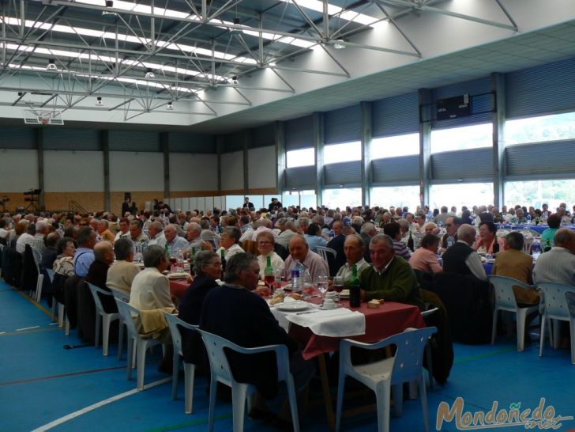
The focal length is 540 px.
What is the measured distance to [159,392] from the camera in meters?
4.50

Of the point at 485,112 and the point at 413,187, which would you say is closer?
the point at 485,112

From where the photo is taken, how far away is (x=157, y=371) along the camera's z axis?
5.10 meters

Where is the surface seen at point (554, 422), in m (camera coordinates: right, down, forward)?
(1.83, 1.41, 3.70)

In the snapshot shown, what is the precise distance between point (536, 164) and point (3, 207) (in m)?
21.4

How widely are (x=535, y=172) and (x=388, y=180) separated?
18.9 ft

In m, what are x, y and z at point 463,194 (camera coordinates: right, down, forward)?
(6.00, -0.74, 18.41)

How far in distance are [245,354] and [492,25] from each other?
36.6ft

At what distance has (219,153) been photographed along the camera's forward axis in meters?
30.5

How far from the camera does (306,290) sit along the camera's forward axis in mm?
4453

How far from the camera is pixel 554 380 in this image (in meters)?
4.49

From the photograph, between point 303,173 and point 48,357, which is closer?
point 48,357

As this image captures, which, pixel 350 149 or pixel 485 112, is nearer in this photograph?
pixel 485 112

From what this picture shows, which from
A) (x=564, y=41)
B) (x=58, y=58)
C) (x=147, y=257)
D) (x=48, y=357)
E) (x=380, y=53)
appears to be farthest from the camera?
(x=58, y=58)

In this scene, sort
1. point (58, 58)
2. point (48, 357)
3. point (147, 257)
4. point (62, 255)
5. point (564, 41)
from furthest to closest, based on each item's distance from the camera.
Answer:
point (58, 58) > point (564, 41) > point (62, 255) > point (48, 357) > point (147, 257)

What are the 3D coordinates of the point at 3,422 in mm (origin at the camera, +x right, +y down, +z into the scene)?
(-2094, 1517, 3977)

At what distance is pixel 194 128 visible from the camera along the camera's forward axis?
27344 millimetres

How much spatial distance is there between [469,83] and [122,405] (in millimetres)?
15893

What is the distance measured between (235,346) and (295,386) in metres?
0.65

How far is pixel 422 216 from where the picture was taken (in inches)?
441

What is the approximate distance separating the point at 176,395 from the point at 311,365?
138 centimetres

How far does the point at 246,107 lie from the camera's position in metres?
21.5

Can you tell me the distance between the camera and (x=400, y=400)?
12.7ft
